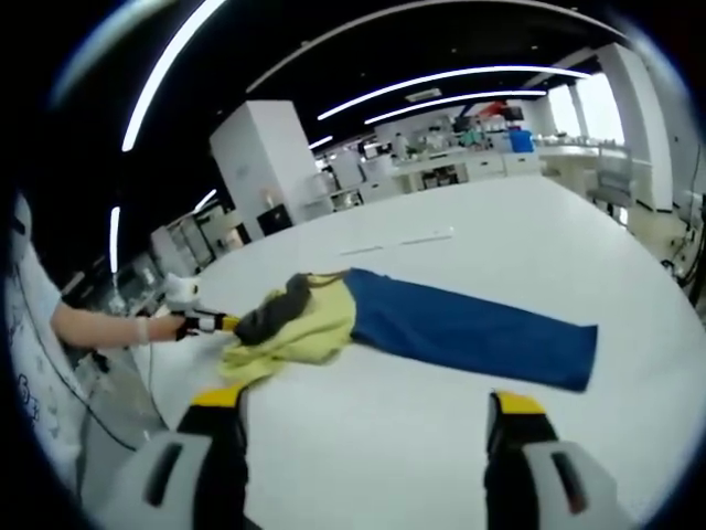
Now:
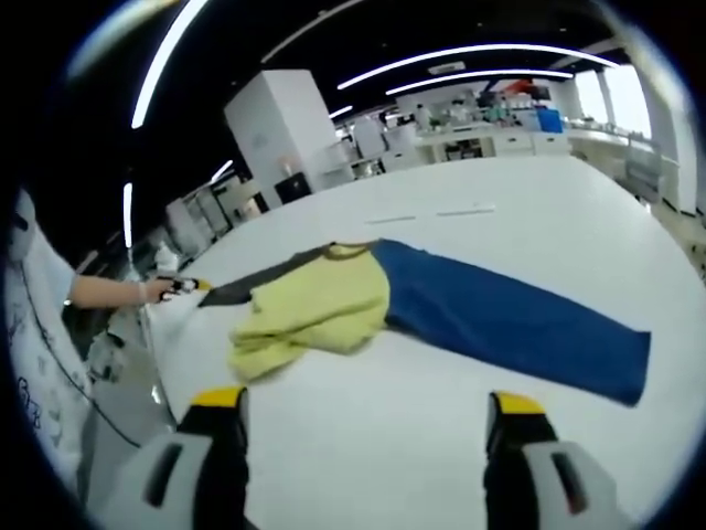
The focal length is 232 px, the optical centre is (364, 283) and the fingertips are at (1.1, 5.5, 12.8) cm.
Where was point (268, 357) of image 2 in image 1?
[254, 369]
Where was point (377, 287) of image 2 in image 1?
[345, 309]
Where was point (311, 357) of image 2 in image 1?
[291, 368]
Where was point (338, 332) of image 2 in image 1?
[311, 346]
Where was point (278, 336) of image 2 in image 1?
[262, 352]
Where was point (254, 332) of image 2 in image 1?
[240, 349]
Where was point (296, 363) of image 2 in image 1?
[278, 375]
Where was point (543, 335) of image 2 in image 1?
[493, 339]
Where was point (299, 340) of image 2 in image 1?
[279, 355]
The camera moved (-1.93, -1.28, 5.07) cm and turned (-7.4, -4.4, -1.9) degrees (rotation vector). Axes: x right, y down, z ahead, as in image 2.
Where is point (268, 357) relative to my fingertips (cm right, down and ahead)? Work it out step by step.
Match in image 1: (254, 369)
Lens distortion: too large to triangulate
Depth: about 28.2 cm
Right of the camera: about -12.9 cm
Down from the camera: about 9.9 cm
Offset = (right, down, depth) - fingertips = (-12.9, 9.9, 28.2) - (1.1, 5.5, 12.8) = (-14.0, 4.4, 15.4) cm
Is that point where the fingertips would close? no
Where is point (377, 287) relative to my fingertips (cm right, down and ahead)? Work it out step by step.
Match in image 1: (345, 309)
Lens distortion: small
Without the rotation = (345, 309) rotated by (7.4, 4.4, 1.9) degrees = (363, 279)
Disparity in x = 363 - 377 = -14 px
Pixels from centre = 363 - 364 = -1 px
Depth = (focal length * move right - pixels from centre * move ahead) / disparity = (232 * (-1.93) - (-1) * 5.07) / (-14) = (-447.76 - (-5.07)) / (-14) = -442.69 / (-14) = 31.6 cm
Right of the camera = (x - centre x) * depth / focal length = (377 - 364) * 31.6 / 232 = 1.8 cm
Down from the camera = (y - centre y) * depth / focal length = (287 - 283) * 31.6 / 232 = 0.5 cm
Offset = (right, down, depth) - fingertips = (1.8, 0.5, 31.6) - (1.1, 5.5, 12.8) = (0.7, -5.0, 18.8) cm
Is that point where the fingertips would close? no
